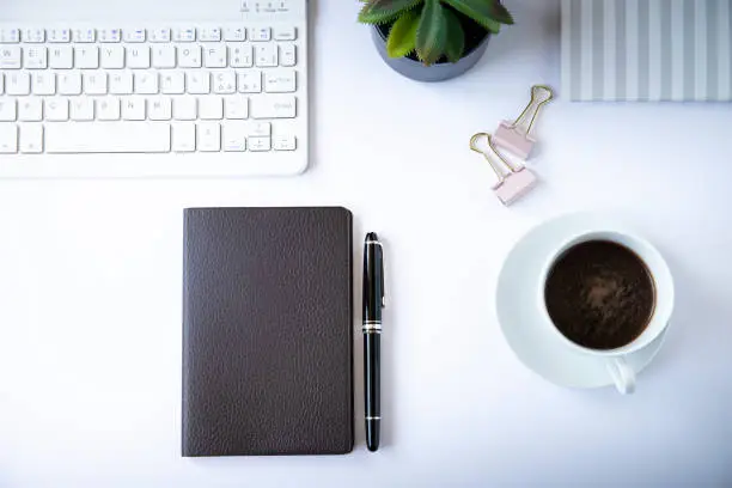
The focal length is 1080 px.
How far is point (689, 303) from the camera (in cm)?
73.2
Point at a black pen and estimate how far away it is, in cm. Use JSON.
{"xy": [372, 335], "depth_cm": 71.6}
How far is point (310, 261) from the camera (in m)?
0.721
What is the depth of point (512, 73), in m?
0.745
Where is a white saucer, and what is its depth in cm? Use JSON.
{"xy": [530, 322], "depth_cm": 70.6}
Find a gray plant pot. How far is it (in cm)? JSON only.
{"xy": [432, 69], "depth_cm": 71.3}
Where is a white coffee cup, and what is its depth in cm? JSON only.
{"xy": [657, 317], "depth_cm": 67.5}
